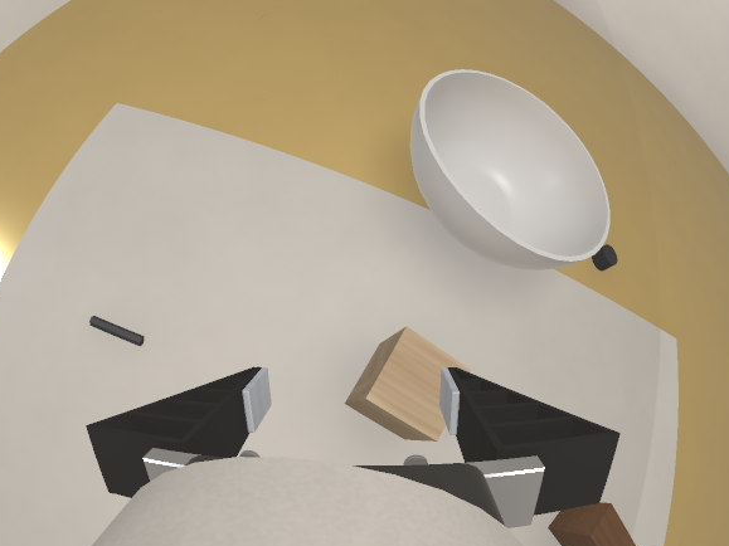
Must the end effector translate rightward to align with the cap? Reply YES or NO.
YES
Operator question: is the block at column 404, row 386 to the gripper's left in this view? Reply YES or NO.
NO
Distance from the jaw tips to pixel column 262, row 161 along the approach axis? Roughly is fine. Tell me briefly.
Pixel column 262, row 161: 0.10 m.
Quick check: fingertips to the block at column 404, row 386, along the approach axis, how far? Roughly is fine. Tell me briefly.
It's 0.02 m.
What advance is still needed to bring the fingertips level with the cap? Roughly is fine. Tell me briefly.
The cap: 0.15 m.
